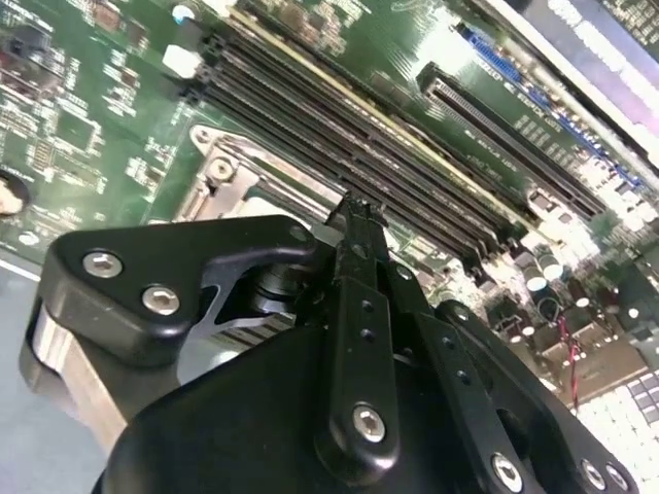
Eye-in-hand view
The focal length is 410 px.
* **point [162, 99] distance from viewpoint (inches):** 6
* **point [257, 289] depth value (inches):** 4
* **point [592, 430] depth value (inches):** 7
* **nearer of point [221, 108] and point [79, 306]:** point [79, 306]
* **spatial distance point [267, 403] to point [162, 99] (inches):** 5
